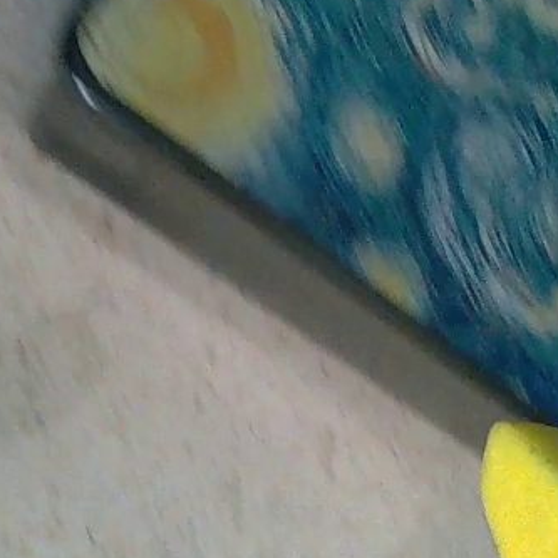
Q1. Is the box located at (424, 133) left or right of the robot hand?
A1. Right.

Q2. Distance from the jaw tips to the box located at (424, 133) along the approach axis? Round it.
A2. 0.09 metres.

